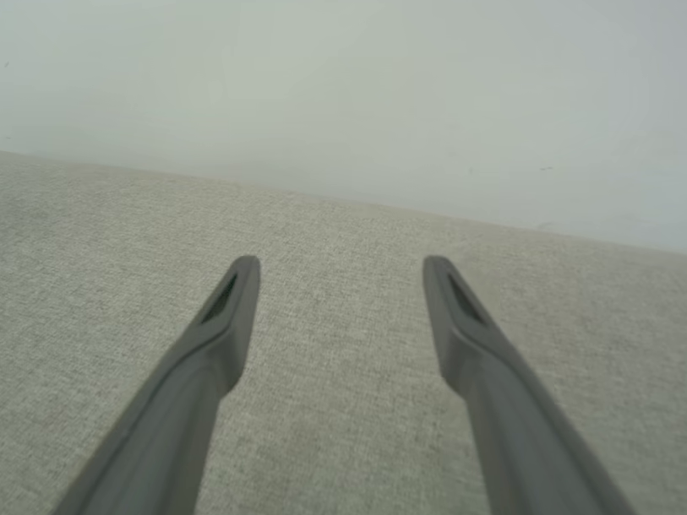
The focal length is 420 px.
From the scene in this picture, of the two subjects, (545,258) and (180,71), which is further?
(180,71)

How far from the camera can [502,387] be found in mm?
71

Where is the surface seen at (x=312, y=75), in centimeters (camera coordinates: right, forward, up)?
(-3.3, 42.4, 19.1)

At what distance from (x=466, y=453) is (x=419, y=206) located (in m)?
0.359

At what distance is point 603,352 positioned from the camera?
186 millimetres

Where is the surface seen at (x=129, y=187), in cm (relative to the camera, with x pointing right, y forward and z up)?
(-17.4, 32.9, 5.7)

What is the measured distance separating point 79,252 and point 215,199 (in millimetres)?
102

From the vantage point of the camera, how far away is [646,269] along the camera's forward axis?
246 mm

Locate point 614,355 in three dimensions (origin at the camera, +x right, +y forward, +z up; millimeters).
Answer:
(121, 185, -44)

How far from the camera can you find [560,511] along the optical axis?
5.5 centimetres

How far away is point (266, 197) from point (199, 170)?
0.857 ft

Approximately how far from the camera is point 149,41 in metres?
0.451

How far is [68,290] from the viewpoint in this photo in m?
0.210

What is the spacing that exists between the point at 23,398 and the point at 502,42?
420 millimetres

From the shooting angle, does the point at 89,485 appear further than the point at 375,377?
No

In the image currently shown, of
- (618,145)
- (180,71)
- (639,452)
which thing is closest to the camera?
(639,452)

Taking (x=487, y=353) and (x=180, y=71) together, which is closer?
(x=487, y=353)

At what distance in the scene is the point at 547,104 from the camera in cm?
38.2

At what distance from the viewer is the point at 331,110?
0.440 meters

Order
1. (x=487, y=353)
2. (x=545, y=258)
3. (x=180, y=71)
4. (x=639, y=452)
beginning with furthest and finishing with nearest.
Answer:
(x=180, y=71) > (x=545, y=258) > (x=639, y=452) > (x=487, y=353)

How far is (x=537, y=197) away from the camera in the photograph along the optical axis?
43.6 centimetres

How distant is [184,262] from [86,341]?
0.066m

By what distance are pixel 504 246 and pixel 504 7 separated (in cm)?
22.9
